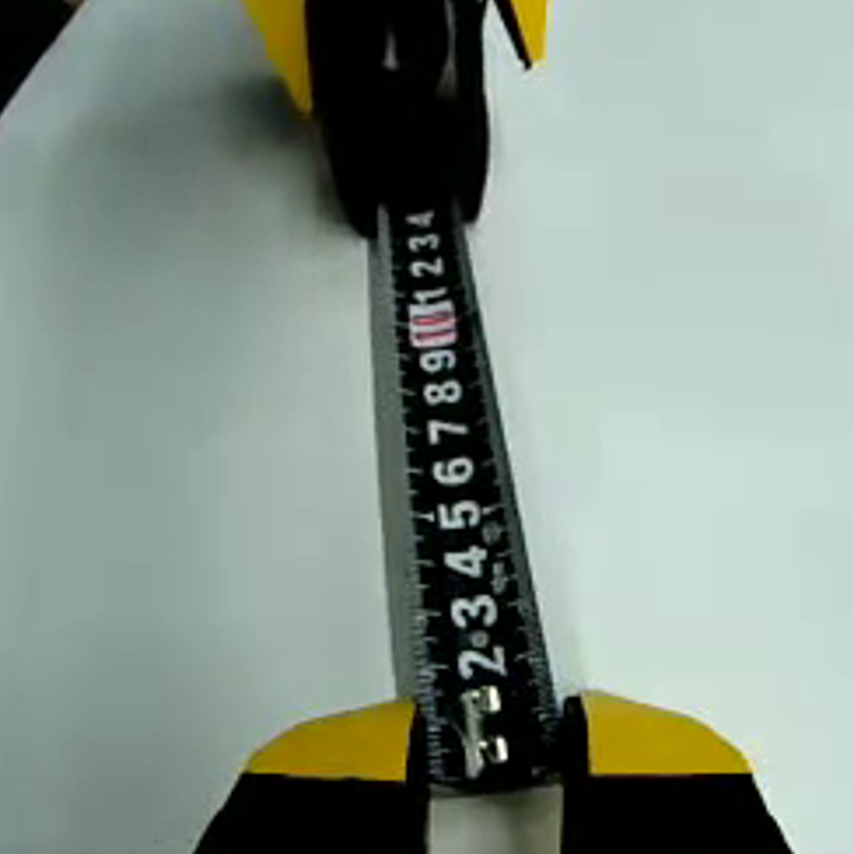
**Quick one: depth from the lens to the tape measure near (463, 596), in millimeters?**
The tape measure near (463, 596) sits about 131 millimeters away.

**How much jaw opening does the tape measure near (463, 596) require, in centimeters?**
Around 2.6 centimeters across.

